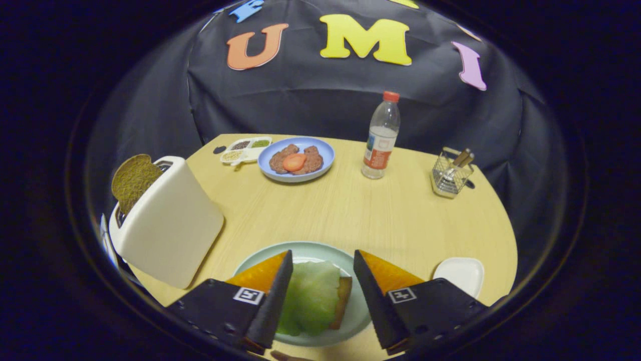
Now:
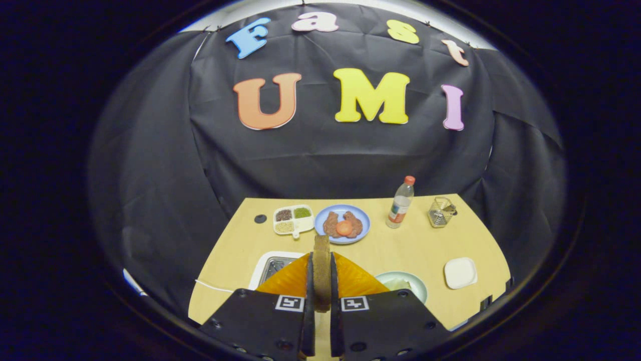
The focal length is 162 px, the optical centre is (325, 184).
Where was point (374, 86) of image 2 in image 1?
[366, 28]
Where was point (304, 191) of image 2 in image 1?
[281, 131]
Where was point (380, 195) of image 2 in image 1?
hidden
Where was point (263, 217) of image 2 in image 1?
[222, 149]
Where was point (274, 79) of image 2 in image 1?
[263, 30]
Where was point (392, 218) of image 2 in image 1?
[367, 160]
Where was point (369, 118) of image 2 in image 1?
[361, 55]
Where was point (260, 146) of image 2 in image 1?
[242, 85]
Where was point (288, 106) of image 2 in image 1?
[272, 47]
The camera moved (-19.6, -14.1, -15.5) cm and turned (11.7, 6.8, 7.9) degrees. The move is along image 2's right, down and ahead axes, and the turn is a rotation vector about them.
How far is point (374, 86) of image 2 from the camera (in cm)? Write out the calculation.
Match in image 1: (366, 28)
Lens distortion: too large to triangulate
Depth by eye ~ 58.1 cm
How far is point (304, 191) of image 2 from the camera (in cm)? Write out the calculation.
Match in image 1: (281, 131)
Lens distortion: too large to triangulate
Depth by eye ~ 84.5 cm
